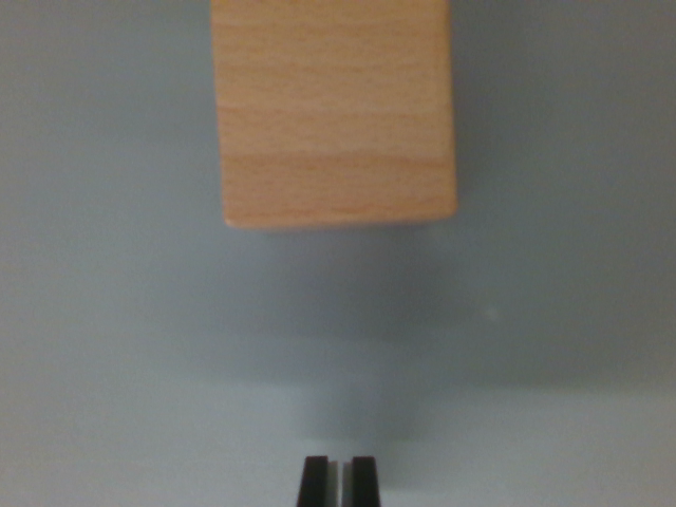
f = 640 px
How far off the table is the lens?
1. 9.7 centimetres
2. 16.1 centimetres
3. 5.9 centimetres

2

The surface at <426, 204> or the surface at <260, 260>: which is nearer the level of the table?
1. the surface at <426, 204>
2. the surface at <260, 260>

2

